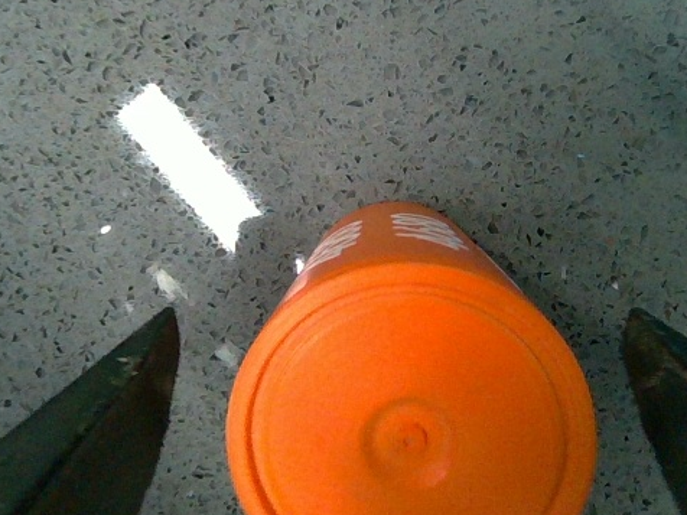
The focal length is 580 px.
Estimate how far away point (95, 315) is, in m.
0.153
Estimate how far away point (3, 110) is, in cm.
15.1
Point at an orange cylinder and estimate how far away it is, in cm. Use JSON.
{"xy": [410, 397], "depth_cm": 6.9}
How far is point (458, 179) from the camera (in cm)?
14.5
